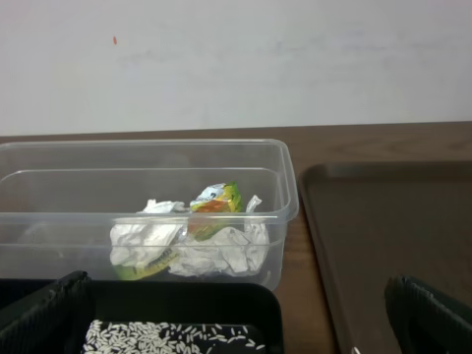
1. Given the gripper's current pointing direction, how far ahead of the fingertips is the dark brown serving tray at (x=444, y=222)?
23.2 centimetres.
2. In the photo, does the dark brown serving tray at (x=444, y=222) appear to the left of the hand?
Nope.
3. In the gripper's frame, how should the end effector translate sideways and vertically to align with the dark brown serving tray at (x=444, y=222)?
Right 23.4 centimetres, down 13.3 centimetres.
